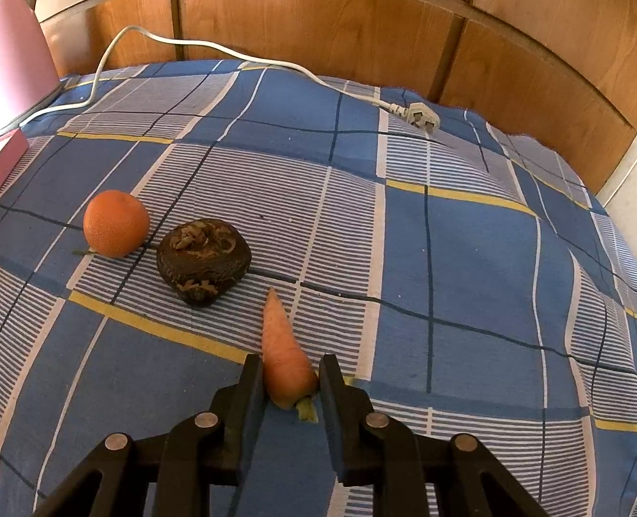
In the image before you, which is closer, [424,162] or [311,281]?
[311,281]

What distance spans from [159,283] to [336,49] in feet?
1.22

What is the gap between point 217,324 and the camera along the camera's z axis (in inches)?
5.28

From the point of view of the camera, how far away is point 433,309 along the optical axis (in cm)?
16.0

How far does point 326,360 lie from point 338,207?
0.11m

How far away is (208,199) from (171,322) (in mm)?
89

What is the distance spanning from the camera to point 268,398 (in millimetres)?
116

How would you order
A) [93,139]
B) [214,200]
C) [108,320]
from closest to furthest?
[108,320] < [214,200] < [93,139]

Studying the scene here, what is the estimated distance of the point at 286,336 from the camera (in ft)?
0.41

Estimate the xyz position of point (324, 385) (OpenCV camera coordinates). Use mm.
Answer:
(3, 47, 104)

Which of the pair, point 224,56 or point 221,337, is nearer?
point 221,337

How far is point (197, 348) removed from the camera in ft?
0.41

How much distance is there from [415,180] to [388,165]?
0.078 ft

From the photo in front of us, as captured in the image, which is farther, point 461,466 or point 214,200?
point 214,200

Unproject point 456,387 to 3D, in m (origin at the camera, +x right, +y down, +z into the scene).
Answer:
(0.073, 0.065, 0.133)

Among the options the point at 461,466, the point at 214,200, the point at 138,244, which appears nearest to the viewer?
the point at 461,466

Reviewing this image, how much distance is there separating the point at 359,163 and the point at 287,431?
0.642ft

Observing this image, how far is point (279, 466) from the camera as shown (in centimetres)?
9.9

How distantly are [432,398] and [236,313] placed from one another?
0.11 metres

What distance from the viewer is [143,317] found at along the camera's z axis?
0.13 meters

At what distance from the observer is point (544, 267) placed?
17.8 cm

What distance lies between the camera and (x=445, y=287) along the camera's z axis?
0.17 metres

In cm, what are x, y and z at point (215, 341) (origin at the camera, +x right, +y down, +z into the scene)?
(-4.8, 3.8, 12.9)
